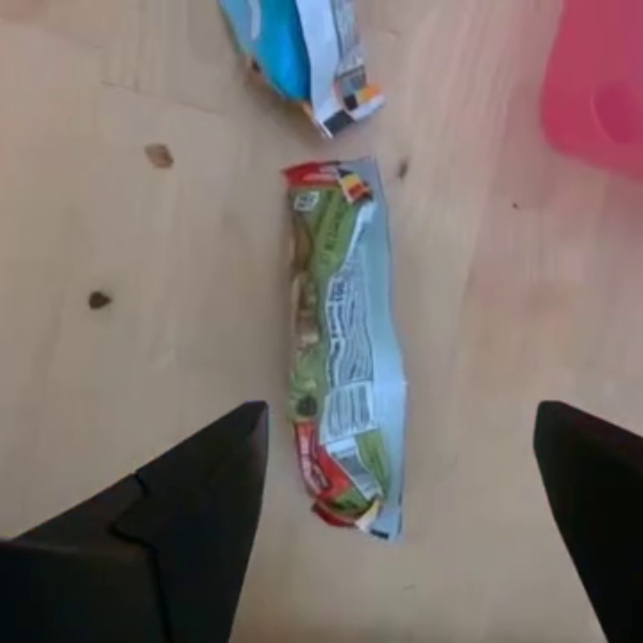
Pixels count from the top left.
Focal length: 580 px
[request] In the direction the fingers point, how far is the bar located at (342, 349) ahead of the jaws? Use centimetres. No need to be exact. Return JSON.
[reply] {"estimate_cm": 8}
